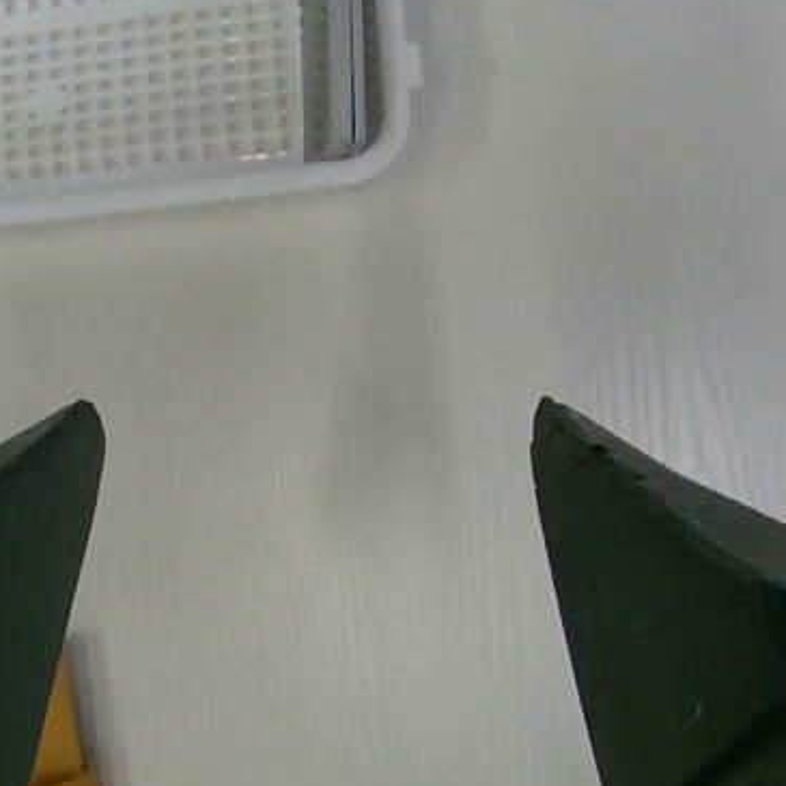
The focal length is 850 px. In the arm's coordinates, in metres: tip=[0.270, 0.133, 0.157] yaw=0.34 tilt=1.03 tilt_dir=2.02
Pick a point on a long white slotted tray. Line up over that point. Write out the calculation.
Long white slotted tray: at (87, 57)
Where the gripper would land: (394, 425)
Error right in the image ≈ -0.112 m
Error up in the image ≈ 0.135 m
Image right, in the arm's axes = (cos(yaw), sin(yaw)) = (cos(0.34), sin(0.34)) = (0.943, 0.333)
Image up, in the arm's axes = (-sin(yaw), cos(yaw)) = (-0.333, 0.943)
Move = error right · image right + error up · image up = -0.112 · (0.943, 0.333) + 0.135 · (-0.333, 0.943) = (-0.151, 0.090) m
Goal = tip + move = (0.270, 0.133) + (-0.151, 0.090) = (0.119, 0.223) m
Distance to move = √((-0.151)² + 0.090²) = 0.176 m
Lined up already (within 0.02 m)? 0.176 ≥ 0.02, so no
